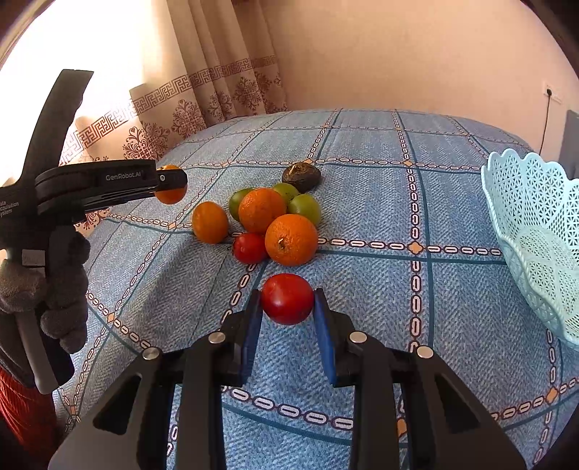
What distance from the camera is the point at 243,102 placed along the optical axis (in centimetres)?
73.0

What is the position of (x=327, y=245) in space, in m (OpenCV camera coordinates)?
(0.032, 0.005, 0.175)

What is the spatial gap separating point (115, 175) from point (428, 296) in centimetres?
20.8

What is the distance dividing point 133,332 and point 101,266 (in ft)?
0.443

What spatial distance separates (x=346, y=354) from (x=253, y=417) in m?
0.079

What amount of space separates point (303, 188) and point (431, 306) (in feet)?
0.535

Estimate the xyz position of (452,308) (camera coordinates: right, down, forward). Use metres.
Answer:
(0.109, 0.046, 0.112)

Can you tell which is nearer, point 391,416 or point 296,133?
point 391,416

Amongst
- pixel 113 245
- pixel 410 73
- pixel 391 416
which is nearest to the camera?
pixel 391 416

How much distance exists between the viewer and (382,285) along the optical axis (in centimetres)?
14.0

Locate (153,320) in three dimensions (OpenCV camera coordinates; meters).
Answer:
(-0.113, 0.069, 0.155)

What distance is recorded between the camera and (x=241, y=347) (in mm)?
72

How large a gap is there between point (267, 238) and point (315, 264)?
4.0 cm

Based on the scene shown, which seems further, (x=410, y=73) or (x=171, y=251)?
(x=410, y=73)

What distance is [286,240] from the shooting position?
150 millimetres

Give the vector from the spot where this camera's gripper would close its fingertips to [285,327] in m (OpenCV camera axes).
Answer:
(-0.002, 0.020, 0.007)

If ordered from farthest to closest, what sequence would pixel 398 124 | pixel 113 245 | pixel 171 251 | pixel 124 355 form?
pixel 398 124 > pixel 113 245 > pixel 171 251 > pixel 124 355

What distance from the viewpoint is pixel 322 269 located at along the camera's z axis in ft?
0.523

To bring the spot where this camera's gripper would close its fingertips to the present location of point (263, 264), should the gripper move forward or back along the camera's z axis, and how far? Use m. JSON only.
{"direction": "forward", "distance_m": 0.047}

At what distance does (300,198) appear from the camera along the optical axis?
0.601ft

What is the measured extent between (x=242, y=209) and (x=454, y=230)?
0.180 meters

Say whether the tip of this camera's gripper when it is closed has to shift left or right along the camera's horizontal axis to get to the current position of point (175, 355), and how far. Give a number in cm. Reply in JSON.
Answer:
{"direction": "left", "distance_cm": 4.4}

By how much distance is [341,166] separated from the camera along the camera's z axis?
0.813ft

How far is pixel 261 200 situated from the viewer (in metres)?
0.169

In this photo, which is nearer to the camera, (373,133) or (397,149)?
(397,149)

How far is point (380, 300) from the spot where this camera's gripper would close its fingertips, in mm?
60

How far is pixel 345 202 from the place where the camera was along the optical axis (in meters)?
0.205
